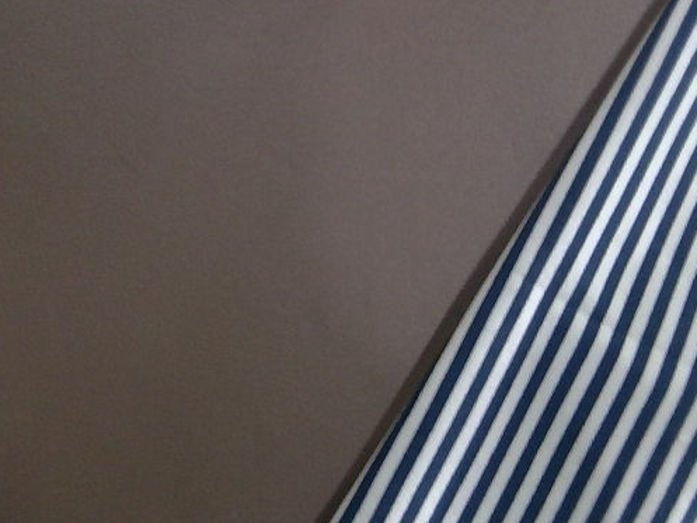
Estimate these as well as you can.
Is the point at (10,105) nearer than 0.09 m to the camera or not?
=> no
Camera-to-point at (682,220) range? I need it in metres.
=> approx. 0.166 m
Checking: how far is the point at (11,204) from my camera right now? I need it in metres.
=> approx. 0.157 m
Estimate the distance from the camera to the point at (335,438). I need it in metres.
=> approx. 0.156 m
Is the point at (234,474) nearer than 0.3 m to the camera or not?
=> yes
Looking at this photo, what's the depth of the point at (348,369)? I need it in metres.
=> approx. 0.158 m
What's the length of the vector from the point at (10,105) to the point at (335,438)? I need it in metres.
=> approx. 0.115 m
